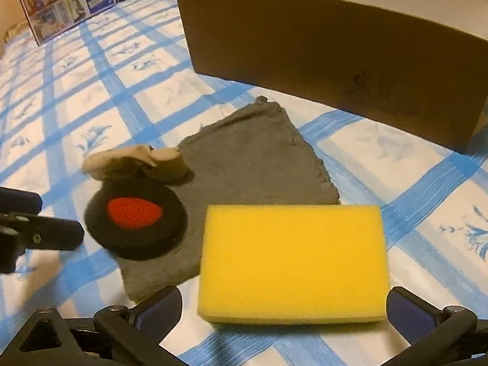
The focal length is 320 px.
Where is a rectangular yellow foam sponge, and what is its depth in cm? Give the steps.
Pixel: (293, 261)
Endpoints: (200, 265), (387, 264)
Size in pixels = sqrt((387 - 200)^2 + (265 - 264)^2) = 187 px
Physical size ≈ 10.9 cm
Distance from the camera = focal length * physical size / size in pixels = 320 * 10.9 / 187 = 18.7 cm
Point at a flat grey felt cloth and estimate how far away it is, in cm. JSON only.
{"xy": [251, 160], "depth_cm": 26.8}
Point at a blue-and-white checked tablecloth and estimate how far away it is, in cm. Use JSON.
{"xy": [477, 216], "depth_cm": 23.0}
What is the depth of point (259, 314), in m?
0.171
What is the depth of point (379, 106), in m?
0.288
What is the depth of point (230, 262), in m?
0.179
